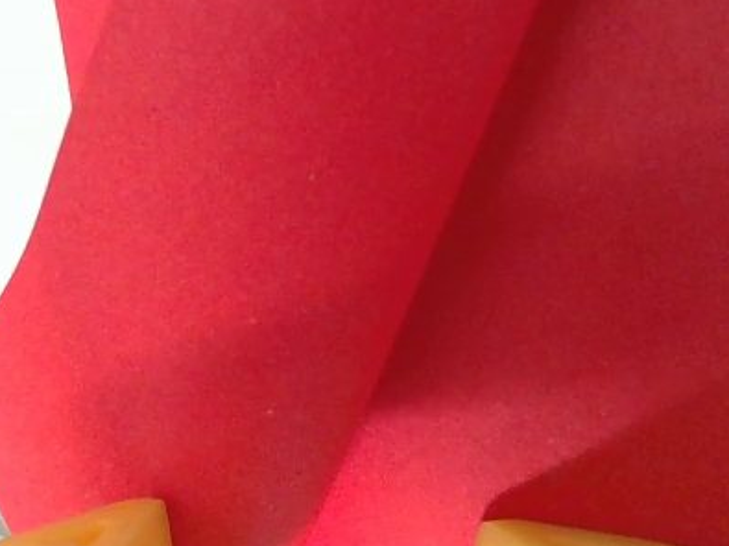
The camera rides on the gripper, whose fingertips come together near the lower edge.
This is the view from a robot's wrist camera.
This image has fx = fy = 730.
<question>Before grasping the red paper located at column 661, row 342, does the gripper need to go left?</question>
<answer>No.</answer>
